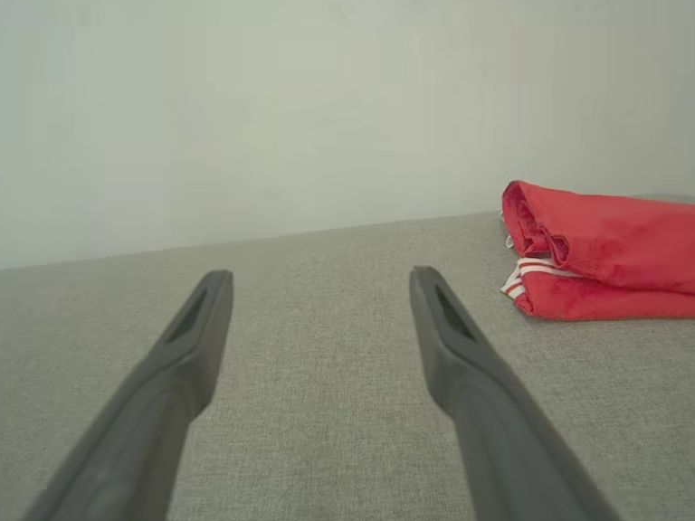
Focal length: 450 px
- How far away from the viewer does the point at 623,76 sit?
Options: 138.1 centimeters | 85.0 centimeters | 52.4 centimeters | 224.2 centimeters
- 52.4 centimeters
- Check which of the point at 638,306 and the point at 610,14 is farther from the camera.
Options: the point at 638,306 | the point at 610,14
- the point at 610,14
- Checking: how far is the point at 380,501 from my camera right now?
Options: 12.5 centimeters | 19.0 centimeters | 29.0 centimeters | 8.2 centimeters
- 19.0 centimeters
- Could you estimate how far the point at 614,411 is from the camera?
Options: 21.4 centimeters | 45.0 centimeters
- 21.4 centimeters
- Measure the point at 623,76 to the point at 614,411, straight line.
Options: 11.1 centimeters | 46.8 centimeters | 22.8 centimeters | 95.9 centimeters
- 46.8 centimeters
